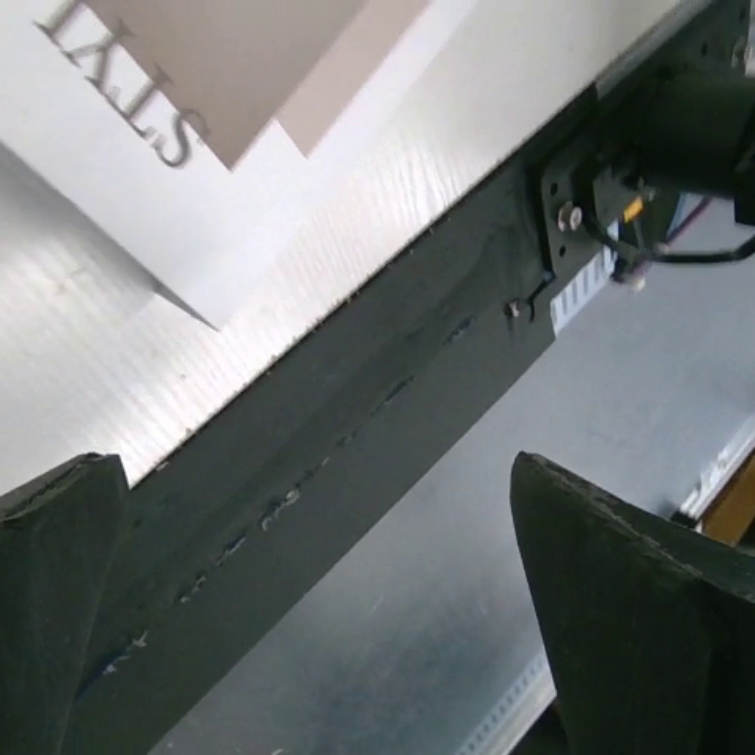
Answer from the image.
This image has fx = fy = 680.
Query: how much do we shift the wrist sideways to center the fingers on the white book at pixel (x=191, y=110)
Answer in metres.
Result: Left: 0.033 metres.
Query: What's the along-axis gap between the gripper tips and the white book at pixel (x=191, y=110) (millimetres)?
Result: About 90 millimetres.
